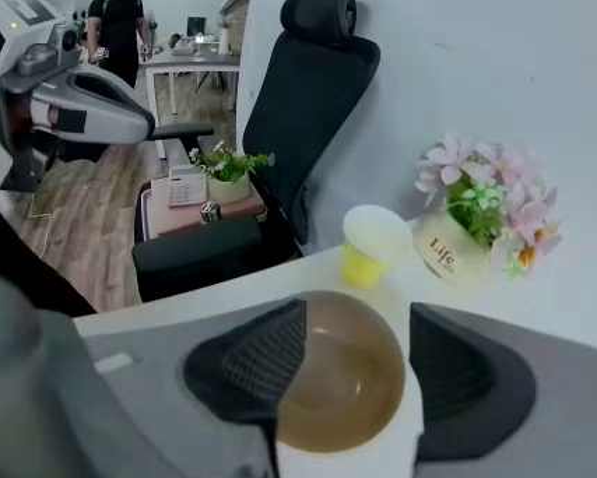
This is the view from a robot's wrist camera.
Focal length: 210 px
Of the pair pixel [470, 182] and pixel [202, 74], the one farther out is pixel [202, 74].
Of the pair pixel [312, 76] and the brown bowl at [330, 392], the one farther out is pixel [312, 76].
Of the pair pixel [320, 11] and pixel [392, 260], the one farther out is pixel [320, 11].
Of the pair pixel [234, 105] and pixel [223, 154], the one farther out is pixel [234, 105].
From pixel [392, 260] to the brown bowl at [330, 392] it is 0.130 m.
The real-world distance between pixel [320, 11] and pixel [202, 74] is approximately 3.617 m.
